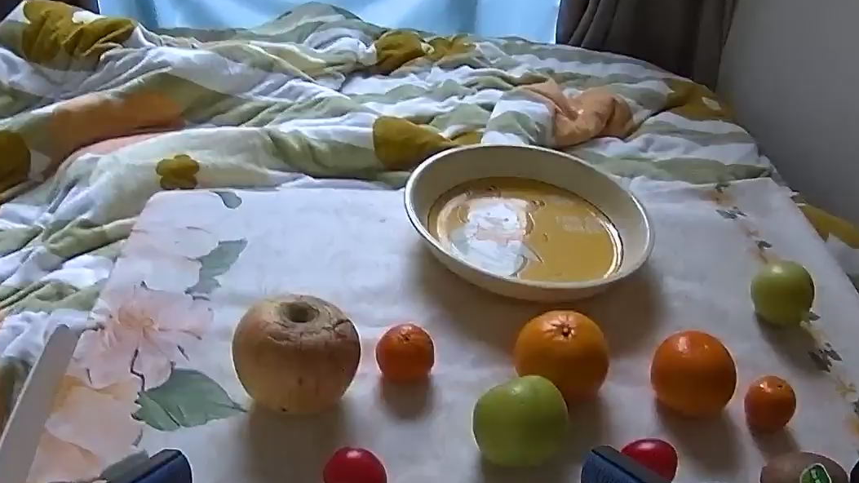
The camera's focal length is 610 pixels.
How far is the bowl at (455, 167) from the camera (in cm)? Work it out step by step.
Real size ≈ 19.4 cm
Opposite edges: (404, 198), (651, 247)
Size in the image = √((651 - 404)² + (247 - 198)²) = 252 px
Depth = focal length · real size / size in the image = 610 · 19.4 / 252 = 47.0 cm
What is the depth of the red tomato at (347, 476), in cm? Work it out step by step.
Real size ≈ 3.2 cm
Opposite edges: (323, 476), (386, 476)
Size in the image = 386 - 323 = 63 px
Depth = focal length · real size / size in the image = 610 · 3.2 / 63 = 31.0 cm
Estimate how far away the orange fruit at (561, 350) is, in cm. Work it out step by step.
Real size ≈ 5.7 cm
Opposite edges: (522, 329), (606, 374)
Size in the image = √((606 - 522)² + (374 - 329)²) = 95 px
Depth = focal length · real size / size in the image = 610 · 5.7 / 95 = 36.6 cm
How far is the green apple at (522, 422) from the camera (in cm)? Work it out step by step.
Real size ≈ 5.1 cm
Opposite edges: (476, 440), (566, 407)
Size in the image = √((566 - 476)² + (440 - 407)²) = 96 px
Depth = focal length · real size / size in the image = 610 · 5.1 / 96 = 32.4 cm
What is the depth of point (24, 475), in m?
0.301
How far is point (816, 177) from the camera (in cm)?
100.5
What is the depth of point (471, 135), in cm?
96.5
